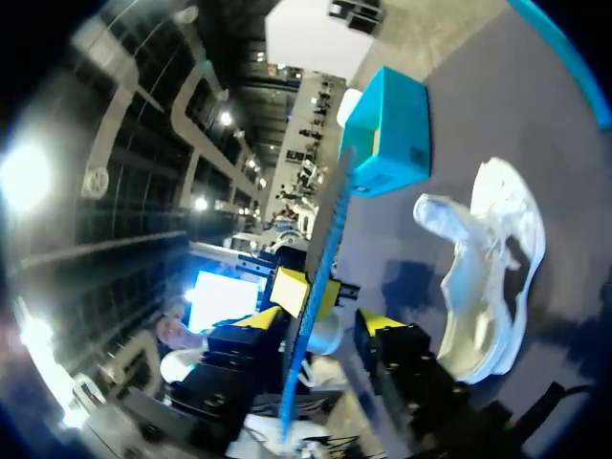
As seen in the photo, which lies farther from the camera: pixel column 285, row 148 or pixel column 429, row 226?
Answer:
Pixel column 285, row 148.
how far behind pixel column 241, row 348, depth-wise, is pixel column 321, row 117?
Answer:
Approx. 6.16 meters.
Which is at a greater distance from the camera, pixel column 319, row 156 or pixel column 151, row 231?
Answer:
Pixel column 319, row 156.
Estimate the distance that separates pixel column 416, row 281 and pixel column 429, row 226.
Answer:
Approx. 0.25 meters.
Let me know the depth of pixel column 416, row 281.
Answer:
Approx. 0.39 meters.
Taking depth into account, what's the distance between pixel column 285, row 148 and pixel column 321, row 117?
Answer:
Approx. 1.74 meters.
